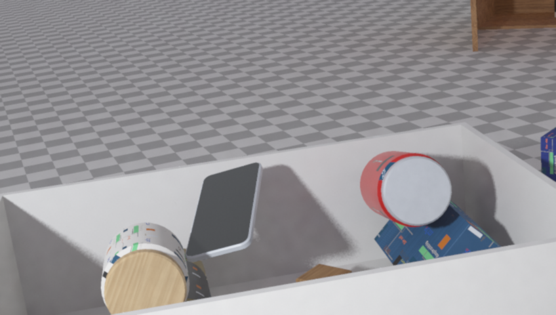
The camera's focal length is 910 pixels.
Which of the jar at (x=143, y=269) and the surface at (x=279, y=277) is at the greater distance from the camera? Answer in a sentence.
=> The surface at (x=279, y=277) is farther.
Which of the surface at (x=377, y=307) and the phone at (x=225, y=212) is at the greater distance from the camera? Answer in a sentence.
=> The phone at (x=225, y=212) is farther.
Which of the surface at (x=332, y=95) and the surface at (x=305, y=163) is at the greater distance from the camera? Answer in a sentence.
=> The surface at (x=332, y=95) is farther.
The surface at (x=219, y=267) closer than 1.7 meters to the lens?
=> yes
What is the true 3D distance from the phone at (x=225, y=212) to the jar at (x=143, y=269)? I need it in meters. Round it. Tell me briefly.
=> About 0.16 meters, straight-line.
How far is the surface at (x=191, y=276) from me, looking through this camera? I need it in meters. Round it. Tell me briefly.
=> Roughly 1.06 meters from the viewpoint.
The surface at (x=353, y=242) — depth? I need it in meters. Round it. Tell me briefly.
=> Depth: 1.20 meters.
